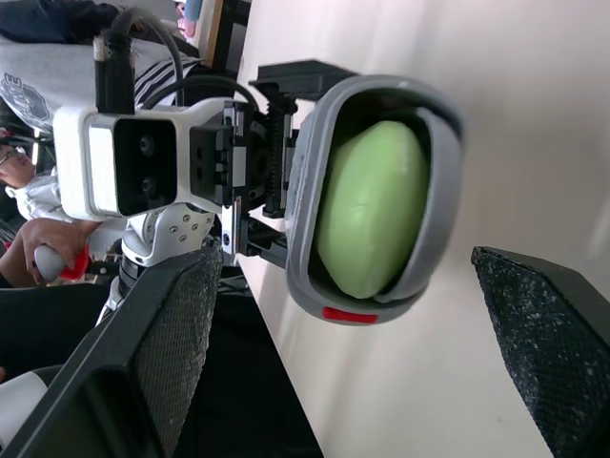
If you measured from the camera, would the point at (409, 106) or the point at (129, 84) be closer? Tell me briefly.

It's the point at (409, 106).

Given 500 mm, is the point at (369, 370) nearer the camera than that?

Yes

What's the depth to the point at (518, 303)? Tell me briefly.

The point at (518, 303) sits about 79 mm away.

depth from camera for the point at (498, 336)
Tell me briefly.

88 mm or so.

